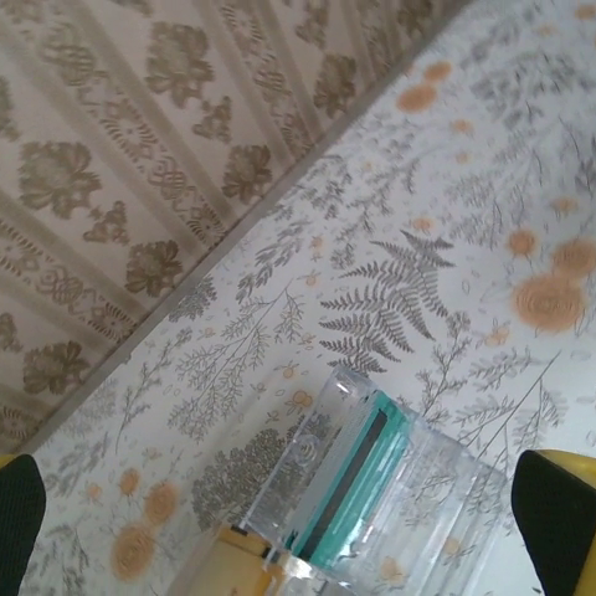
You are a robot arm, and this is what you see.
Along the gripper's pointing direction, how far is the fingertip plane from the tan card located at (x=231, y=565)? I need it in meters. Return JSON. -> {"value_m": 0.085}
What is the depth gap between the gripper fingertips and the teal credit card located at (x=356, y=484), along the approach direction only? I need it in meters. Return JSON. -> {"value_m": 0.120}
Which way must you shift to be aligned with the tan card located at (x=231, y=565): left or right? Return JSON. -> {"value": "left"}
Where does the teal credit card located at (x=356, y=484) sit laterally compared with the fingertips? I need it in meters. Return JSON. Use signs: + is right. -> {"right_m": 0.046}
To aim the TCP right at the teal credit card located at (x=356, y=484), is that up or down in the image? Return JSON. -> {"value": "down"}
